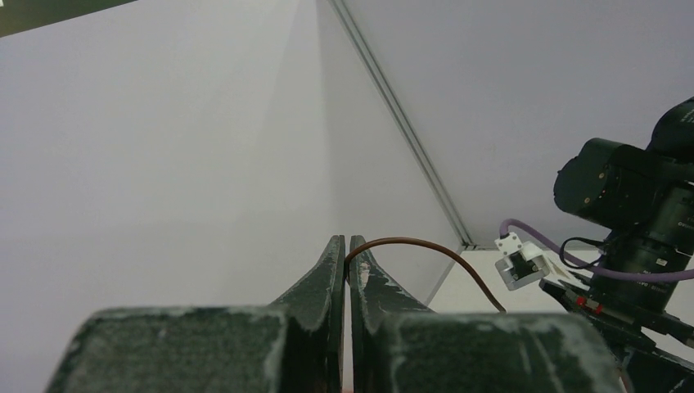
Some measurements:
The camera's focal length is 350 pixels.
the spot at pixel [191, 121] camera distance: 65.5 centimetres
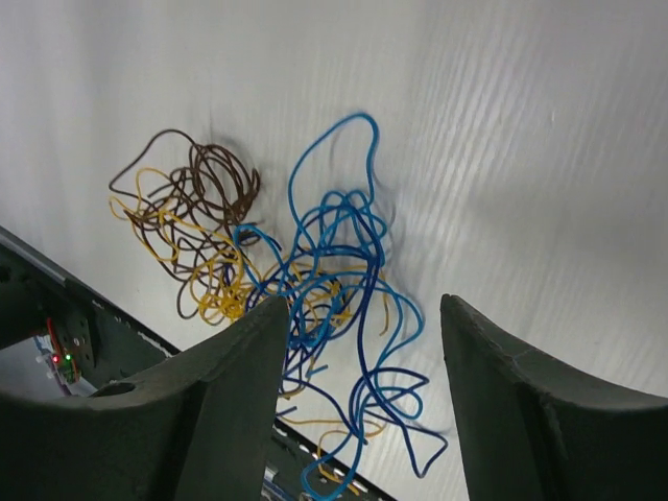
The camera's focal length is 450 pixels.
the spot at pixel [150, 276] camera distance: 36.0 centimetres
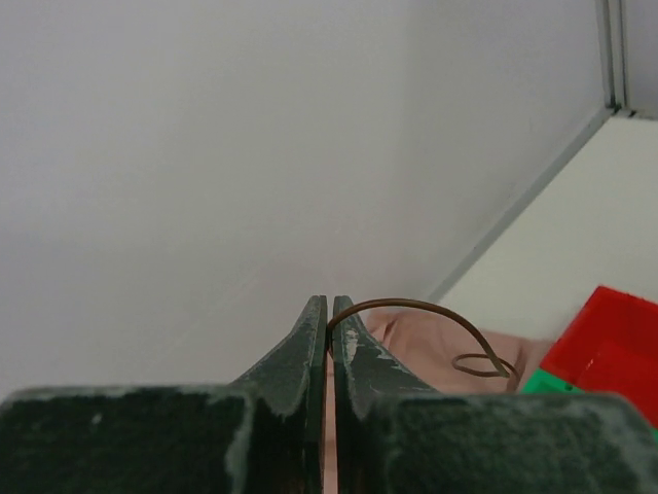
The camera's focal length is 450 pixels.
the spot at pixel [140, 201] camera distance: 41.7 centimetres
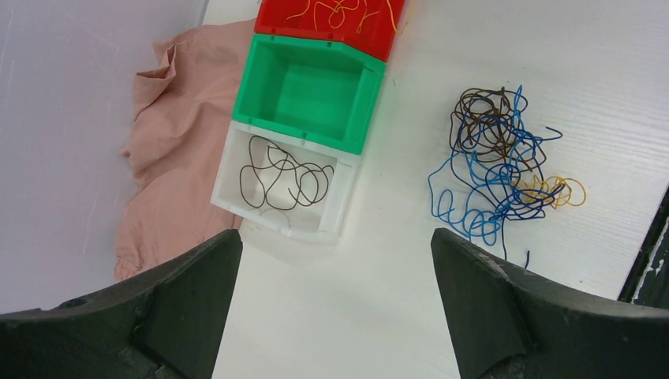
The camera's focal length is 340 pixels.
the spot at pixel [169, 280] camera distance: 8.8 centimetres
